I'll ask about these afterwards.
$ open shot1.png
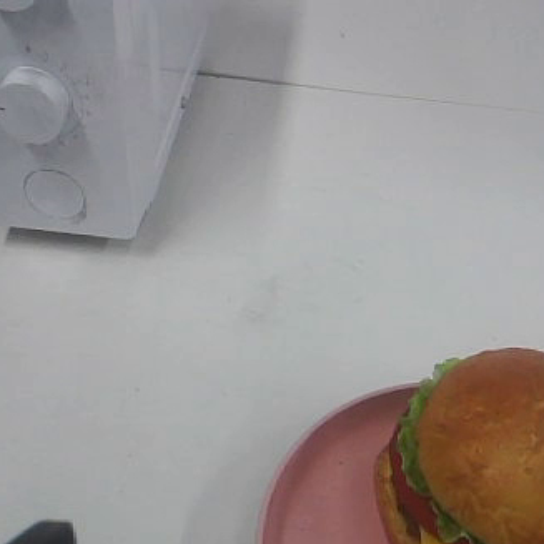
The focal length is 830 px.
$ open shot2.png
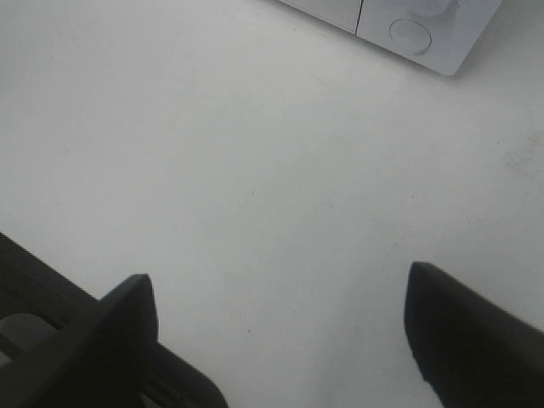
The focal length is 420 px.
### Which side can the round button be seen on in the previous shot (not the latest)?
left

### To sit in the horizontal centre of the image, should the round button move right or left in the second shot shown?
left

